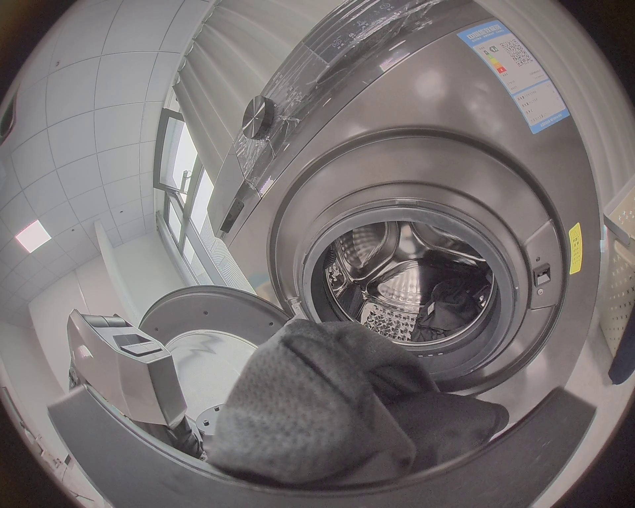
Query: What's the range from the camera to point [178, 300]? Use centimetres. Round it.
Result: 27 cm.
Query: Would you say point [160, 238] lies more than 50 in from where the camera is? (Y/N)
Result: Y.
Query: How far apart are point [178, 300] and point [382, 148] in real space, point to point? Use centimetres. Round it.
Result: 40 cm.
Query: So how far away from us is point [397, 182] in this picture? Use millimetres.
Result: 156 mm.
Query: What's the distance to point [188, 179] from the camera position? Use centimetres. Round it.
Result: 183 cm.
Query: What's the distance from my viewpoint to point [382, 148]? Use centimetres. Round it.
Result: 15 cm.
